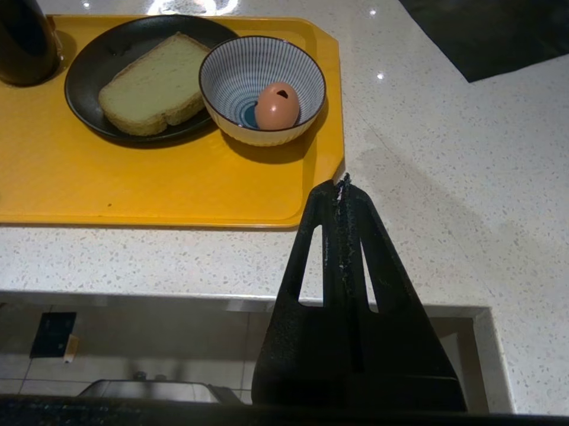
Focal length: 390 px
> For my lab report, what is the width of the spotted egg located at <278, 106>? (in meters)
Best guess: 0.042 m.
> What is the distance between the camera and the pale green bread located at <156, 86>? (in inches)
I'd estimate 15.7 in.
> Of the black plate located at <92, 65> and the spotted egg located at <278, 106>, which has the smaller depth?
The closer one is the spotted egg.
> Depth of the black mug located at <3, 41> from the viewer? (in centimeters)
About 38.4 cm.
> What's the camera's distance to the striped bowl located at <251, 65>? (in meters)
That's 0.377 m.
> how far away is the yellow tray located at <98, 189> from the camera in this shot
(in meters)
About 0.367 m from the camera.
